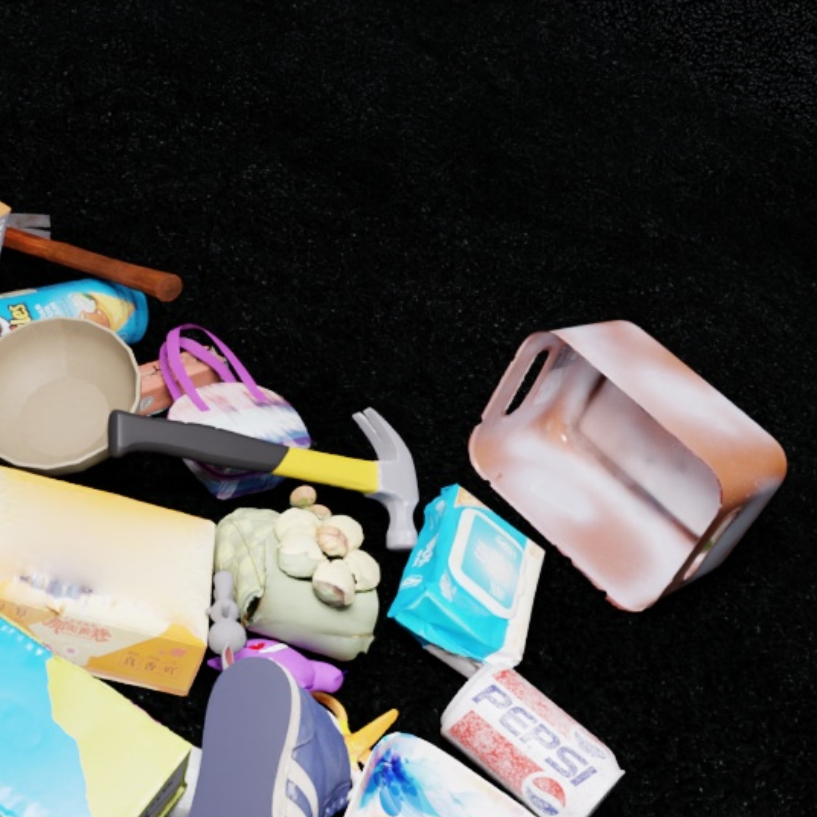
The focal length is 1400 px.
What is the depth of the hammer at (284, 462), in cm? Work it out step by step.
Opposite edges: (110, 413), (413, 514)
Physical size parallel to the image plane ~ 27.9 cm
Apparent size = sqrt((413 - 110)**2 + (514 - 413)**2) = 319 px
Depth = focal length * physical size / apparent size = 1400 * 27.9 / 319 = 122.4 cm
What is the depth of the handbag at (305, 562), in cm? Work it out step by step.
Opposite edges: (303, 485), (304, 651)
Physical size parallel to the image plane ~ 13.6 cm
Apparent size = sqrt((304 - 303)**2 + (651 - 485)**2) = 166 px
Depth = focal length * physical size / apparent size = 1400 * 13.6 / 166 = 114.7 cm
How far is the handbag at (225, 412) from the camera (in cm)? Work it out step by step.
Opposite edges: (159, 366), (280, 480)
Physical size parallel to the image plane ~ 15.4 cm
Apparent size = sqrt((280 - 159)**2 + (480 - 366)**2) = 166 px
Depth = focal length * physical size / apparent size = 1400 * 15.4 / 166 = 129.9 cm
